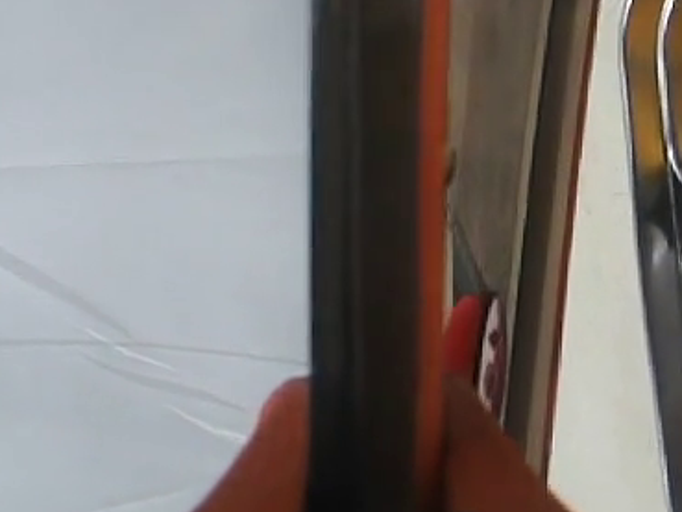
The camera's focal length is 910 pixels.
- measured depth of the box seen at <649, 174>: 0.312 m
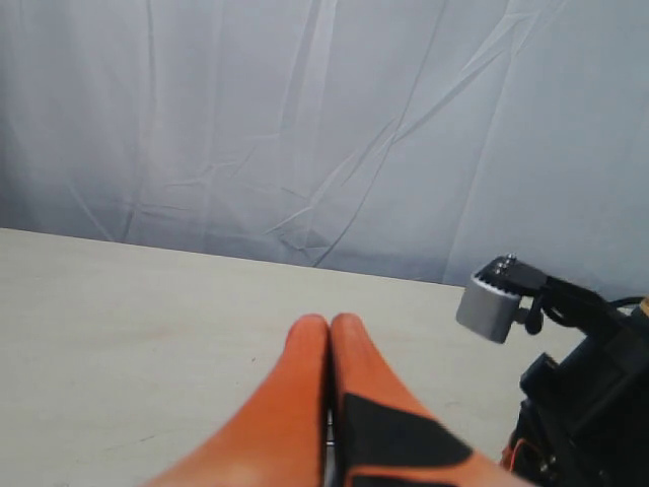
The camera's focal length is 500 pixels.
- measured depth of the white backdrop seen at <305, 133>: 0.687 m
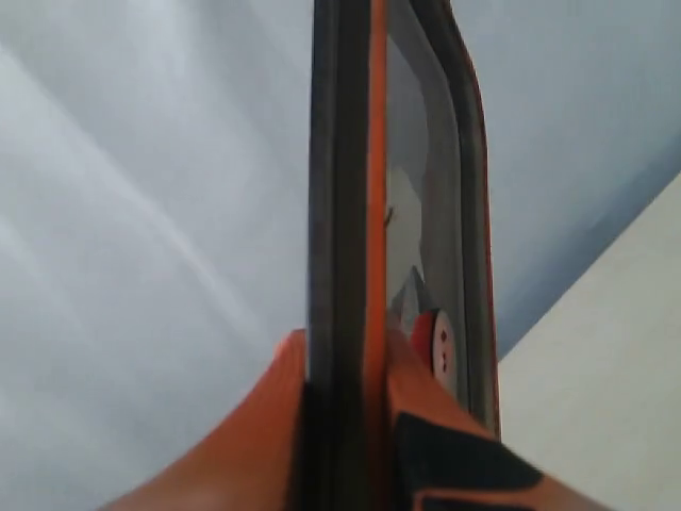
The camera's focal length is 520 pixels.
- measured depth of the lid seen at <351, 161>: 0.104 m
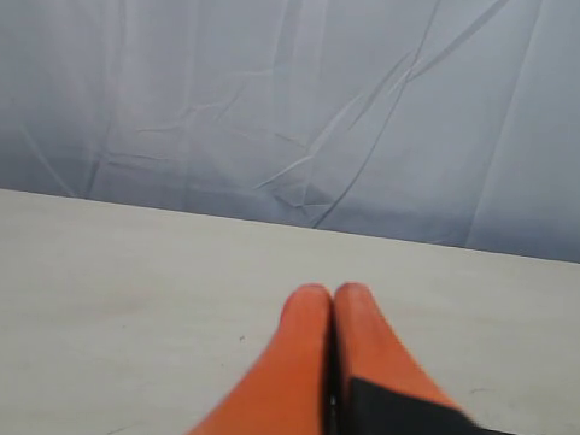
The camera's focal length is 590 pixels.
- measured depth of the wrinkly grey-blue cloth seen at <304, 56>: 0.669 m
